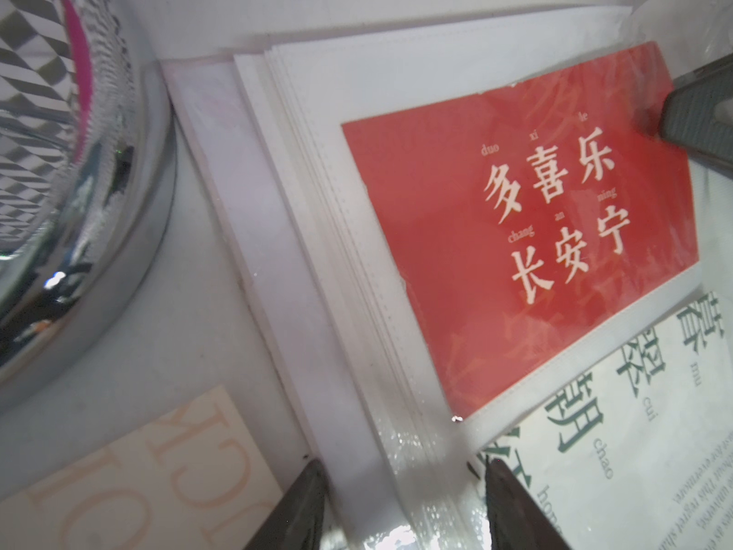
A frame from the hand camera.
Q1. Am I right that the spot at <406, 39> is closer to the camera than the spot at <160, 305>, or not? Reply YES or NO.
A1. NO.

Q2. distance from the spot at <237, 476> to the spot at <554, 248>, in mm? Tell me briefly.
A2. My estimate is 144mm.

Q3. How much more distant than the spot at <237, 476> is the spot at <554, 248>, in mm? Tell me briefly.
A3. 33mm, approximately.

